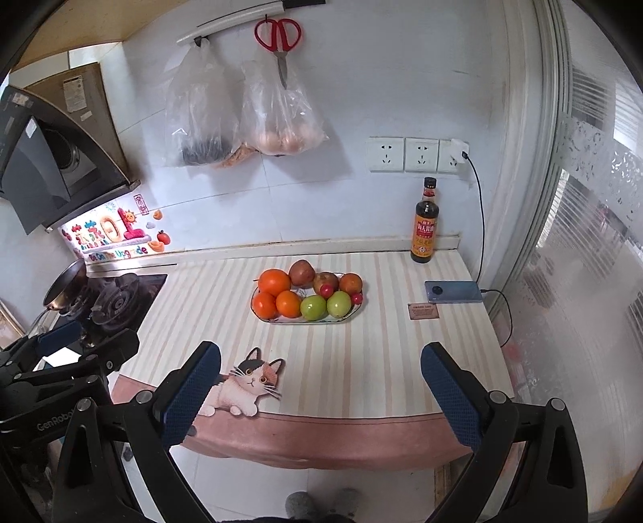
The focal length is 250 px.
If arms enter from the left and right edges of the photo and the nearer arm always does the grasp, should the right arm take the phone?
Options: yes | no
yes

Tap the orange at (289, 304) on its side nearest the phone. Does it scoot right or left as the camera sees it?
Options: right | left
left

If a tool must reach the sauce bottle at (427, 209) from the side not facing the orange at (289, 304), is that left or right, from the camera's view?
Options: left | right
right

